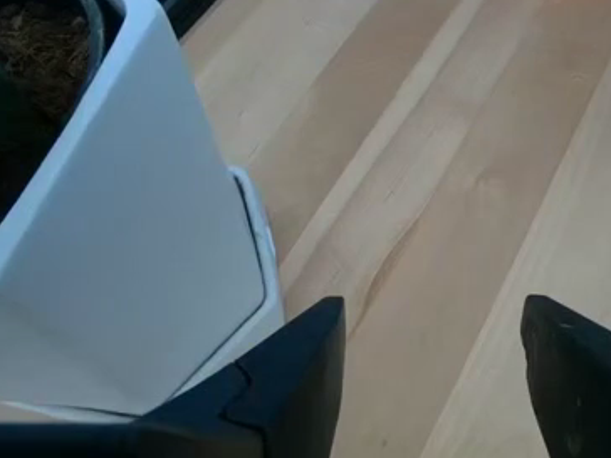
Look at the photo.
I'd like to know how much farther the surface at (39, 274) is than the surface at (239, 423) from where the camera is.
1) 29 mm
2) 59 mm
2
